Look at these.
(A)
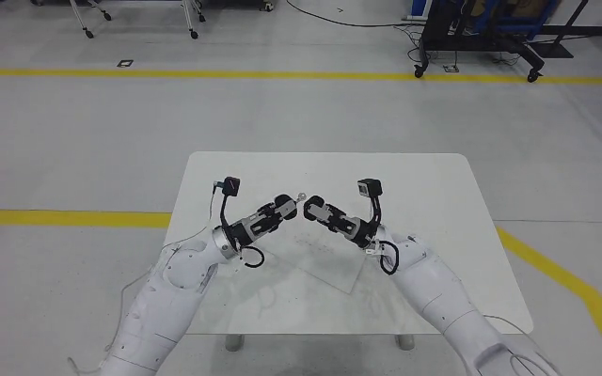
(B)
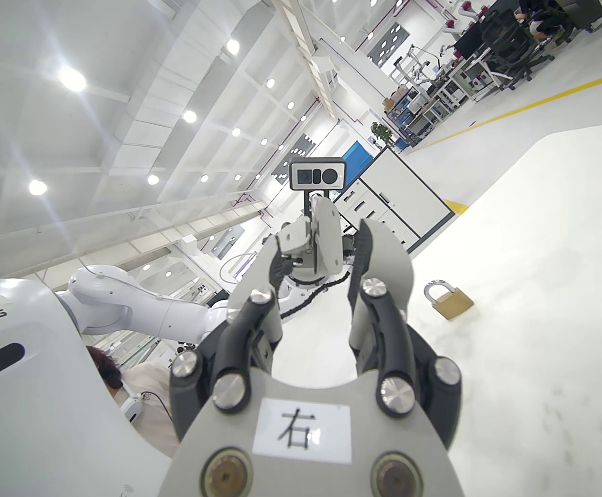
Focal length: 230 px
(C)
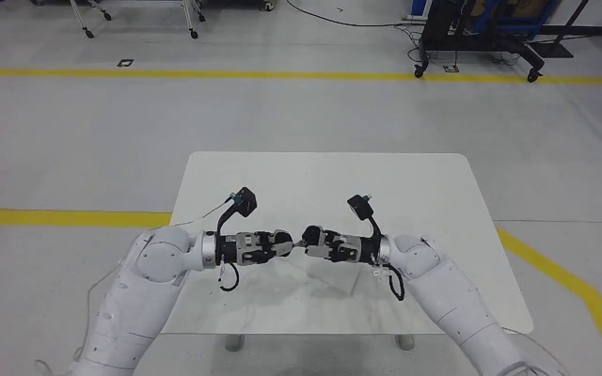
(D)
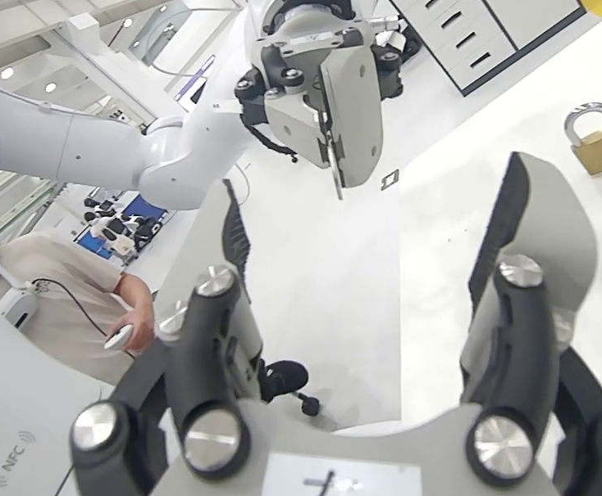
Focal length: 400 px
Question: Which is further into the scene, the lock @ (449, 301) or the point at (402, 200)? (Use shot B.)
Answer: The point at (402, 200)

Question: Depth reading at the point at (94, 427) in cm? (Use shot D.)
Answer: 8 centimetres

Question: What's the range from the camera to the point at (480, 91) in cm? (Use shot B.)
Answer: 385 centimetres

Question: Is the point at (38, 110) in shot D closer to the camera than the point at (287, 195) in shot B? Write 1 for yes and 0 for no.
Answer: 1

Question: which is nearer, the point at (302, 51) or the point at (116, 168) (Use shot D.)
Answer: The point at (302, 51)

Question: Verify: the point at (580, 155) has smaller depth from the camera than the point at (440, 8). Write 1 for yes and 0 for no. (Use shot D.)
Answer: 1

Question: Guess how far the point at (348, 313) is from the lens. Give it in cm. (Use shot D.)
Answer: 189 centimetres

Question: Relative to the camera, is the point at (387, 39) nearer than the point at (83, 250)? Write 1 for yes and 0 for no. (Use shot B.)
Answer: 0

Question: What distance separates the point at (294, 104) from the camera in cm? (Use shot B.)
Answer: 566 centimetres

